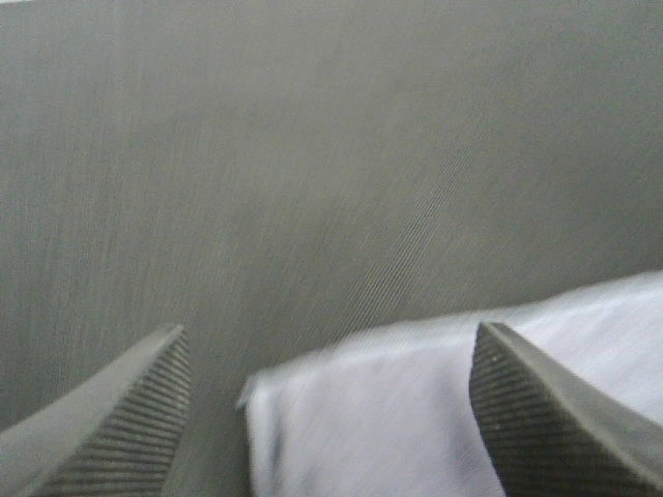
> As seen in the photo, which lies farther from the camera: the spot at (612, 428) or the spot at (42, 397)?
The spot at (42, 397).
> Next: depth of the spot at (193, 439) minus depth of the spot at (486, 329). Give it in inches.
4.6 inches.
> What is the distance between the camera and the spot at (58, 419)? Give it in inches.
3.1 inches.
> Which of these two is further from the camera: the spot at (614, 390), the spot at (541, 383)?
The spot at (614, 390).
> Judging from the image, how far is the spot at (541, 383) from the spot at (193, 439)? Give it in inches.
7.3 inches.
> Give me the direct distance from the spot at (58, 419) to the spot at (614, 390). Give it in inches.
9.5 inches.
